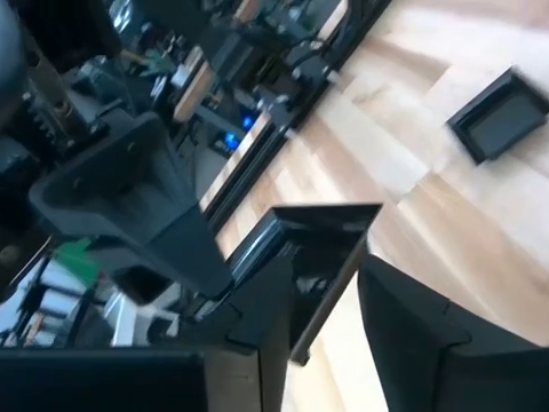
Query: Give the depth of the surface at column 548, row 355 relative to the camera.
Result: 3.7 cm
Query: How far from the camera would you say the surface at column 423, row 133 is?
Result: 34.7 cm
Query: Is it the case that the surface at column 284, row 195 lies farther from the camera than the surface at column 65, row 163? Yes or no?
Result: yes
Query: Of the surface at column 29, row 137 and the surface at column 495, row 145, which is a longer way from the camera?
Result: the surface at column 495, row 145
